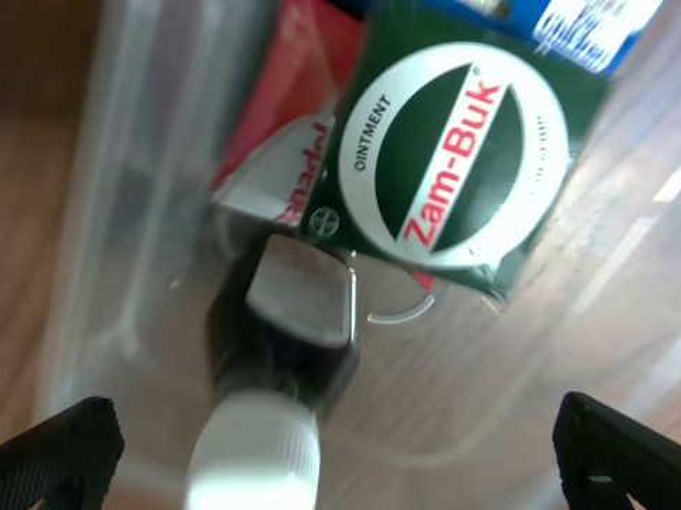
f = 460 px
Please report the distance between the lens and the red box at (280, 162). (in millimeters) Answer: around 141 mm
Checking: how far is the green Zam-Buk box at (457, 156) from my camera right now in millimeters? Answer: around 115 mm
The white cap at (254, 442) — depth in millimeters? Answer: around 99 mm
Depth reading at point (75, 122) in millimeters? Answer: around 179 mm
Does point (77, 479) or point (148, 403) sit farther from the camera? Answer: point (148, 403)
Camera distance of point (657, 55) in millimeters? Answer: around 167 mm
